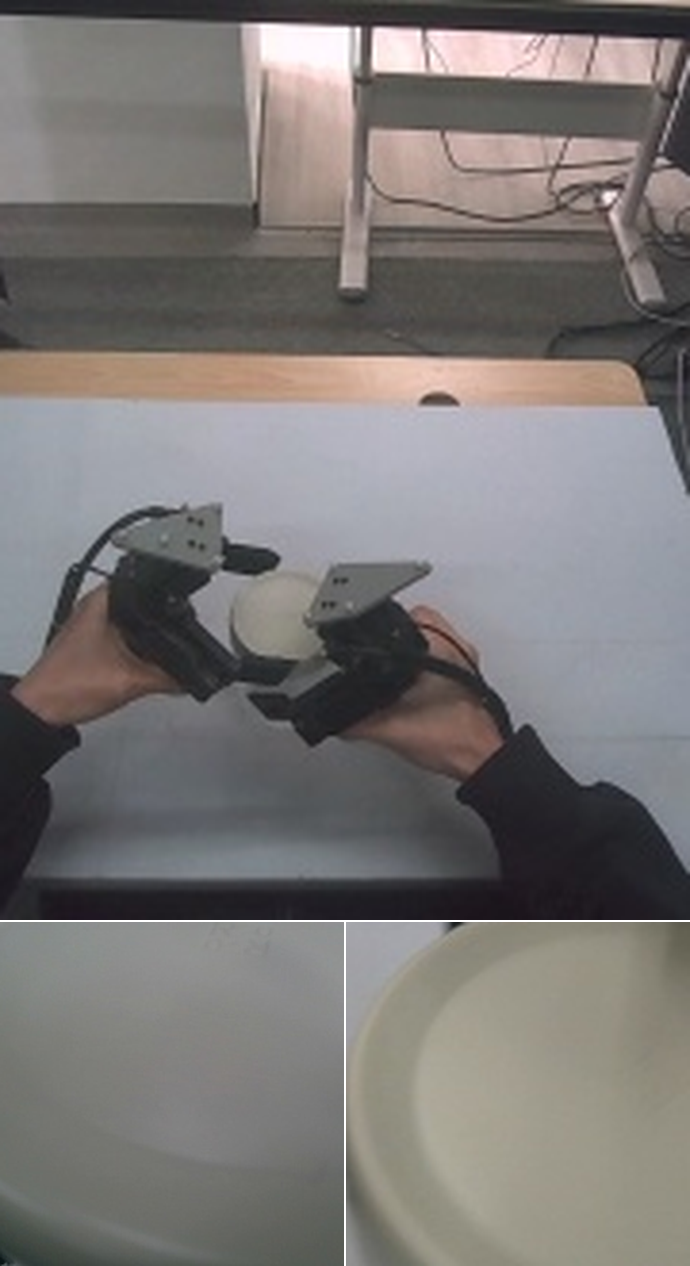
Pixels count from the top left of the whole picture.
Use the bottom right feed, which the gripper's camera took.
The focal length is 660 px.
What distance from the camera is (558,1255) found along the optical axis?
0.068 meters

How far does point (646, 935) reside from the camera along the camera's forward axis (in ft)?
0.322

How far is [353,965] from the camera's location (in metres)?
0.321

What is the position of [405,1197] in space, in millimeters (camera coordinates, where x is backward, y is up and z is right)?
(-72, -11, -12)

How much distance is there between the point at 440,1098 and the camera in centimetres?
8.1

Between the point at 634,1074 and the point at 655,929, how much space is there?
2.9 centimetres

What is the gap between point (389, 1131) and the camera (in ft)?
0.256

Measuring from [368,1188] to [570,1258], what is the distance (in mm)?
24

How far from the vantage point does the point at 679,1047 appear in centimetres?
8.6

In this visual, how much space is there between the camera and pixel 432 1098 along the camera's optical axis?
0.081 m

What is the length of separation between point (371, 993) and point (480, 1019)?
232mm

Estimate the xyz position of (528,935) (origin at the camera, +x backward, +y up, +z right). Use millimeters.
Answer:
(-97, 23, 2)

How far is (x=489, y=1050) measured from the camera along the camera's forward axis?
85 mm
